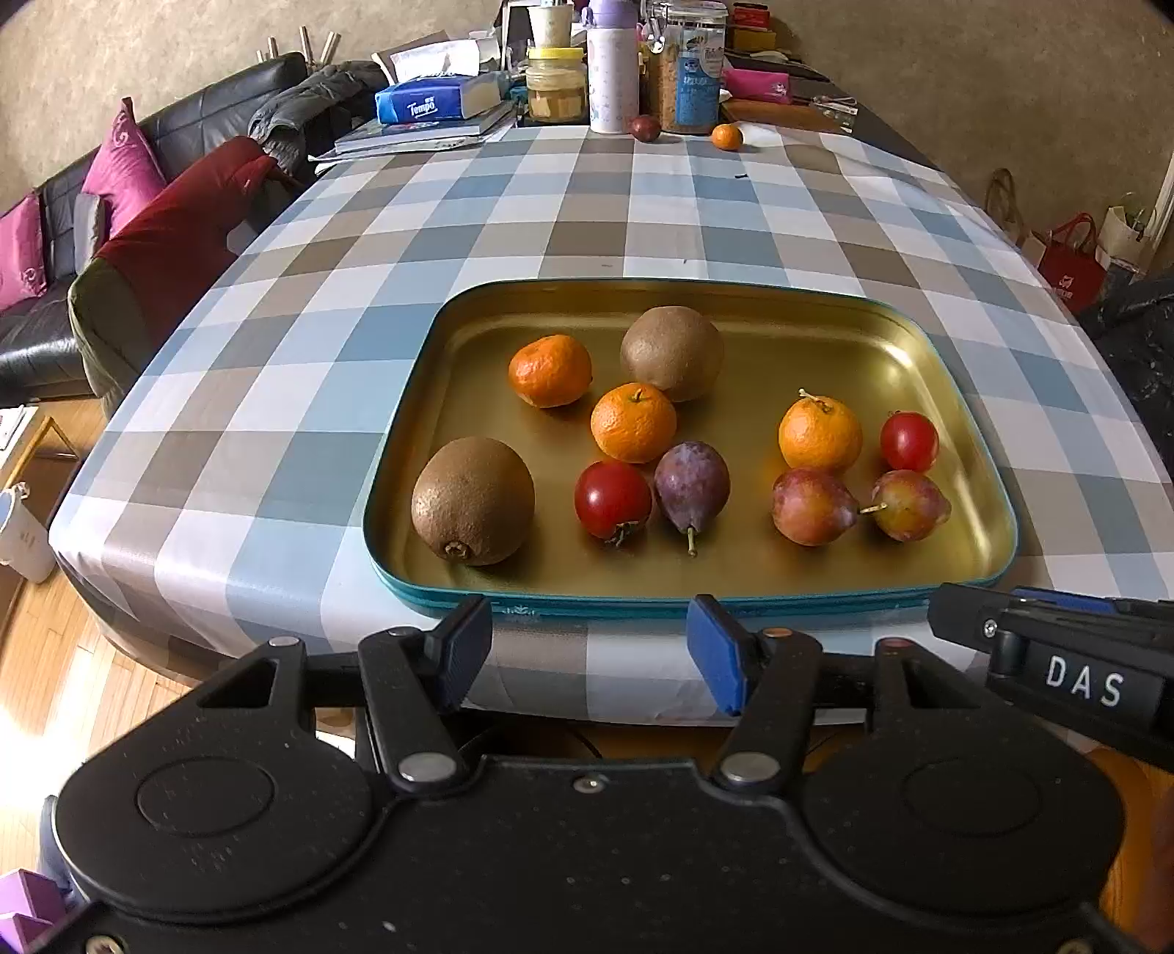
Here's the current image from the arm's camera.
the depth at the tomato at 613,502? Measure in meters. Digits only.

0.237

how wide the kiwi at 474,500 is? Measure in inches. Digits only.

2.1

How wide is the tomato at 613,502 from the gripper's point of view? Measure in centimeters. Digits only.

3.5

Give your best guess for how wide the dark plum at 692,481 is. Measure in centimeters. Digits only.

3.5

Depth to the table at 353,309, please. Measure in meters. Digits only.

0.387

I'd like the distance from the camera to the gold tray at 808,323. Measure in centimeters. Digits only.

33.7

